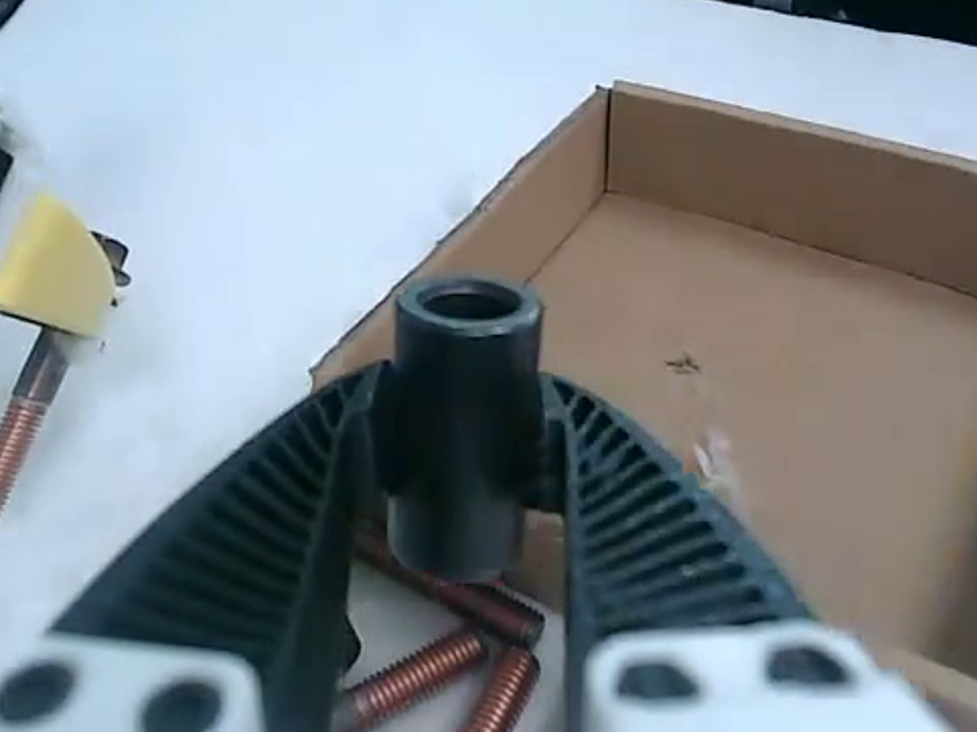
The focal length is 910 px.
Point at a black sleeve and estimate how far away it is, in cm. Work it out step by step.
Pixel: (467, 370)
Edges: (398, 424), (544, 433)
Size in the image = √((544 - 398)² + (433 - 424)²) = 146 px
Actual size ≈ 1.9 cm
Distance = focal length · actual size / size in the image = 910 · 1.9 / 146 = 11.8 cm
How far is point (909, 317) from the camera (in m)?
0.255
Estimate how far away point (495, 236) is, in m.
0.267
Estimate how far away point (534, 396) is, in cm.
11.9
